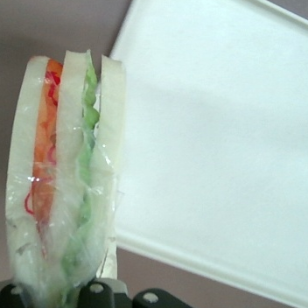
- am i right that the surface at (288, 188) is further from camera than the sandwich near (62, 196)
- yes
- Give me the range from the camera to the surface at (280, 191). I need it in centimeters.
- Depth: 36.2 cm.
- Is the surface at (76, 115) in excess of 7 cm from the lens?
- yes
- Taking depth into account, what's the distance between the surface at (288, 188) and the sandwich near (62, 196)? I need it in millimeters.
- The distance is about 294 mm.
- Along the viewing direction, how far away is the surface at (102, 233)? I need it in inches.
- Maybe 4.9 in.
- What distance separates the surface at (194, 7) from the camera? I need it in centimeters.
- I'd say 28.4 cm.
